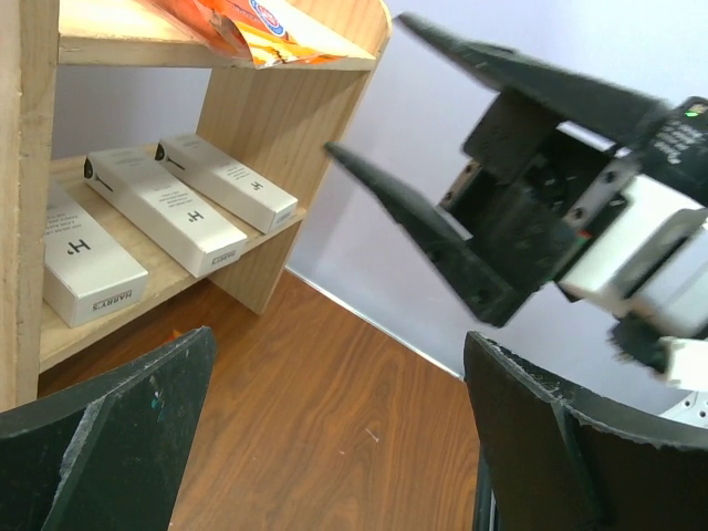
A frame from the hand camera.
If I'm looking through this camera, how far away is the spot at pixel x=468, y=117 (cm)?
Its depth is about 66.7 centimeters.
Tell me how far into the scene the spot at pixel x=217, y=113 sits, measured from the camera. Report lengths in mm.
The depth is 586 millimeters.
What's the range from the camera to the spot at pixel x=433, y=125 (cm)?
It's about 68.9 centimeters away.
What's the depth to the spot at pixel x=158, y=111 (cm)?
I'd say 72.9 centimeters.
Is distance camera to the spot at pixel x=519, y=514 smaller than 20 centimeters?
yes
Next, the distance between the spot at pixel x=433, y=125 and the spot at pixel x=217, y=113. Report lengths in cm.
approx 32.9 centimeters
